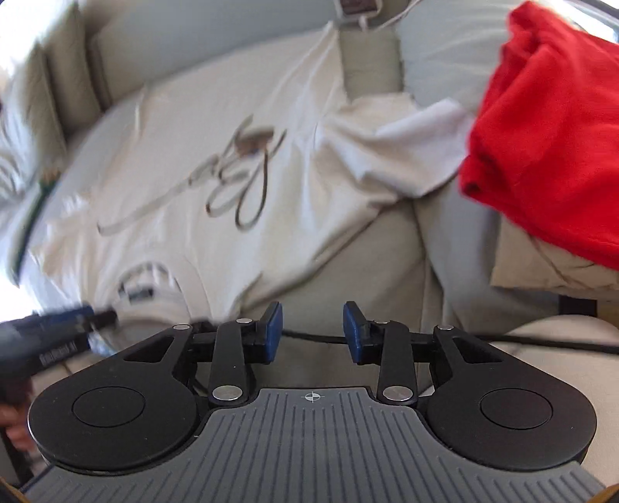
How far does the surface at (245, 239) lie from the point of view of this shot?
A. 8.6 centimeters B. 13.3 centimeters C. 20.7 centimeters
C.
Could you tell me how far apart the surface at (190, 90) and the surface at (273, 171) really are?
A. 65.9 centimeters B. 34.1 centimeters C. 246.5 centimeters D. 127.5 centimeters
B.
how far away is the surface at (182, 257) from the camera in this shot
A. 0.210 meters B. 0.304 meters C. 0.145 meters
A.
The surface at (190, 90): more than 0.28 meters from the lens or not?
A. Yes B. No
A.
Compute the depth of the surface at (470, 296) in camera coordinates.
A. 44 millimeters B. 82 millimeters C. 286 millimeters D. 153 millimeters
D.
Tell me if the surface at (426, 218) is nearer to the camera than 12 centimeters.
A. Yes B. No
B.
